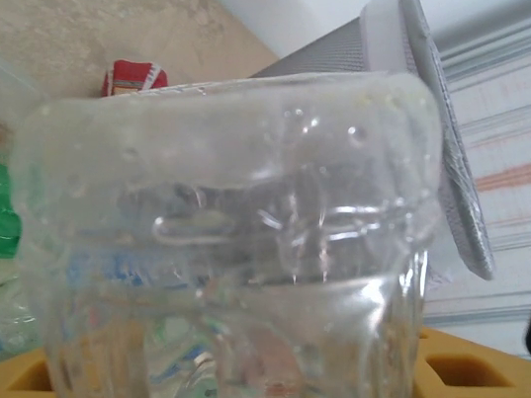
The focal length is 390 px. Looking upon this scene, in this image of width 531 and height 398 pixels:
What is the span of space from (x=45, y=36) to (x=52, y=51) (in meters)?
0.013

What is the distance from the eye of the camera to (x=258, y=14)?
2.248 ft

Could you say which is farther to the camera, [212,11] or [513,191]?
[513,191]

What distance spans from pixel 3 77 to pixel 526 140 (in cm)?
76.6

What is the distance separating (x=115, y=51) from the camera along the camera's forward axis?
40.4 cm

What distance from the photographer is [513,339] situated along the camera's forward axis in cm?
63.9

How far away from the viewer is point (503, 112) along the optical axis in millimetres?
706

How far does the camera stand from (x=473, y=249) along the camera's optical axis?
0.855ft

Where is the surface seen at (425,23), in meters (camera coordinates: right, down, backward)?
(0.104, -0.114, -0.250)

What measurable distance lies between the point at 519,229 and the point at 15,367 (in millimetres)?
760

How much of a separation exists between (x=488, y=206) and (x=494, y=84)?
231 mm

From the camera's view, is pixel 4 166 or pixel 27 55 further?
pixel 27 55

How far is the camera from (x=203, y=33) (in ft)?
1.862

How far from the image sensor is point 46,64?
1.076 ft

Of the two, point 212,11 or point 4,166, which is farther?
point 212,11

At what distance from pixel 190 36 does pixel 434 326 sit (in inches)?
25.04

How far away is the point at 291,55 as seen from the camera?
1.040 feet

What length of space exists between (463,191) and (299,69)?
151mm

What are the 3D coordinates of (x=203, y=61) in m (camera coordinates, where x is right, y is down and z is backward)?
(-0.090, -0.198, -0.549)

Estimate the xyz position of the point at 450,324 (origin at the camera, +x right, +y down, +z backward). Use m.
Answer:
(0.326, 0.221, -0.689)

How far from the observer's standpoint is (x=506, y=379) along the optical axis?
0.063 metres

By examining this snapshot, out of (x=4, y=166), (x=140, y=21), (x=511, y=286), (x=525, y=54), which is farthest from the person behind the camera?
(x=525, y=54)

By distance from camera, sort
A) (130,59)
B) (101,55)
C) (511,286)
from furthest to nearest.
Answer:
(511,286) → (130,59) → (101,55)
